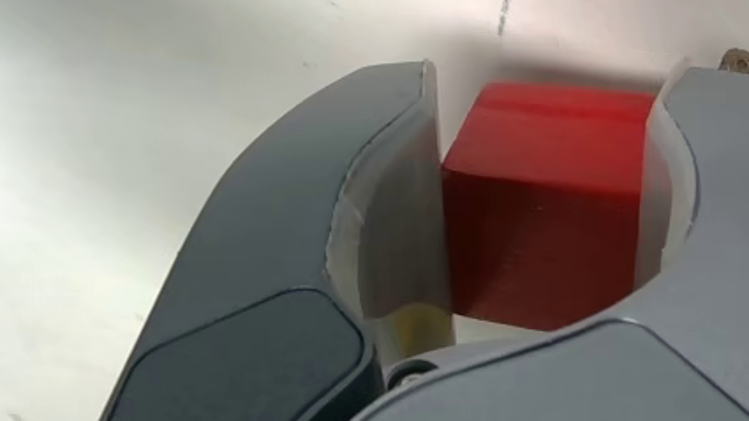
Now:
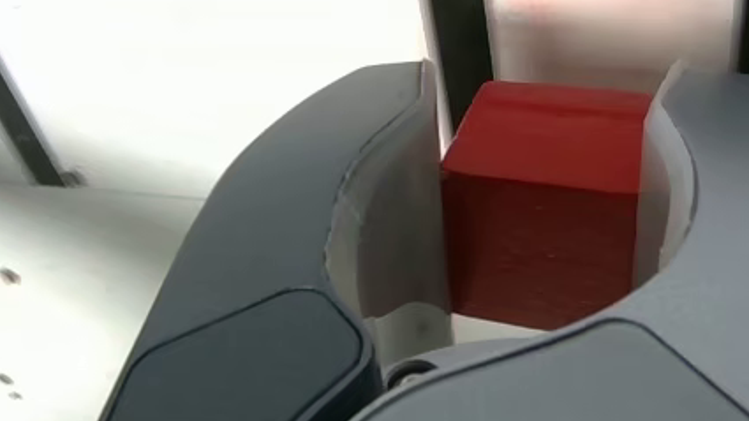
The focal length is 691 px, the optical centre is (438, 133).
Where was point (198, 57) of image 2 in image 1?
out of view
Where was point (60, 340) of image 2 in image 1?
out of view
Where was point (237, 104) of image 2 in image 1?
out of view
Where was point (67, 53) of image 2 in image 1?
out of view
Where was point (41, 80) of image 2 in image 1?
out of view
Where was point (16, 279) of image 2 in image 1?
out of view
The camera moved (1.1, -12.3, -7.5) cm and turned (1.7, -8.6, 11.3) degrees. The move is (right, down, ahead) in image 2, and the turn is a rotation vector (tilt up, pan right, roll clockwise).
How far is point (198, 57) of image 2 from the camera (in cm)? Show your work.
Same point in image 1: out of view, so can't triangulate
Depth by eye ≈ 22.2 cm
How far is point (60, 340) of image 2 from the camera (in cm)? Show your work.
Same point in image 1: out of view, so can't triangulate
Depth by eye ≈ 36.3 cm
